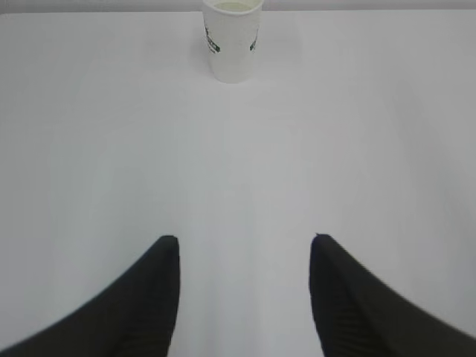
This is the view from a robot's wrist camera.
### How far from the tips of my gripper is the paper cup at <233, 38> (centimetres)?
37.6 cm

